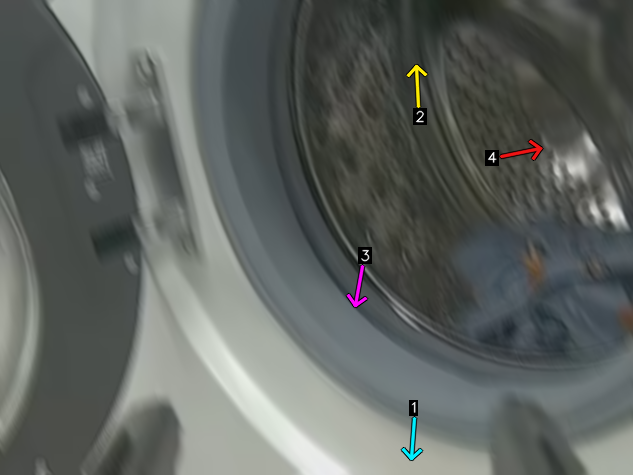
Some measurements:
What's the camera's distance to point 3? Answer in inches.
approximately 22.2 inches
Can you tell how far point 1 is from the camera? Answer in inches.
approximately 20.3 inches
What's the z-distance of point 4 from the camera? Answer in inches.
approximately 29.6 inches
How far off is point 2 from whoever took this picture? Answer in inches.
approximately 31.0 inches
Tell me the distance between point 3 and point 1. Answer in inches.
approximately 4.5 inches
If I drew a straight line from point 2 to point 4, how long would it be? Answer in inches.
approximately 5.7 inches
